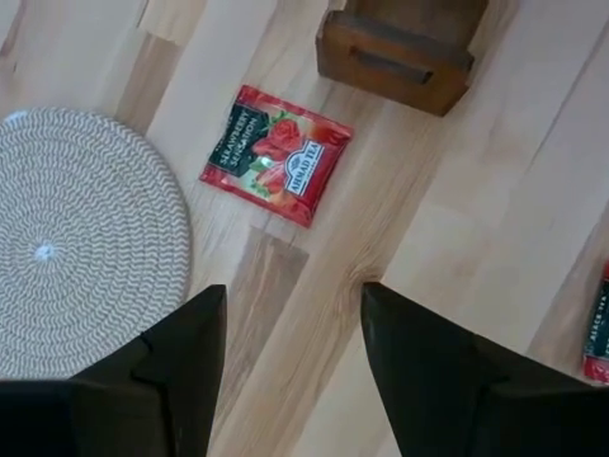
Query: Zoomed in at the bottom of this image and scrolling up, which of the red sachet at (x=277, y=152) or the woven round disc comes into view first?
Result: the woven round disc
Query: Setting something down next to the woven round disc but not between the red sachet at (x=277, y=152) and the woven round disc, which side of the woven round disc should it go, left or right?
Result: left
Query: Assuming x increases rightward, does the woven round disc have a larger x-coordinate than the image's centre pixel?
Result: no
Query: Scanning the photo from top to bottom, which of the woven round disc or the red sachet at (x=277, y=152) would you reach first?
Result: the red sachet
